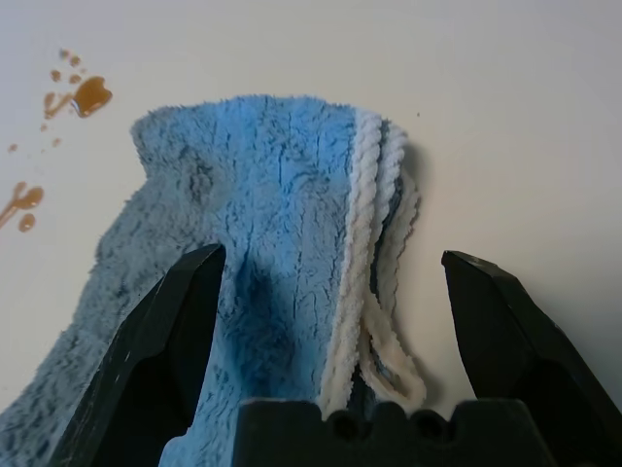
closer to camera (pixel 309,238 vs pixel 506,312) = pixel 506,312
depth reading for pixel 503,310 (cm) = 8.9
depth of the rag at 273,213 (cm) = 13.4
pixel 253,331 distance from lens (cm) = 12.7
estimated depth of pixel 345,242 (cm) = 12.5
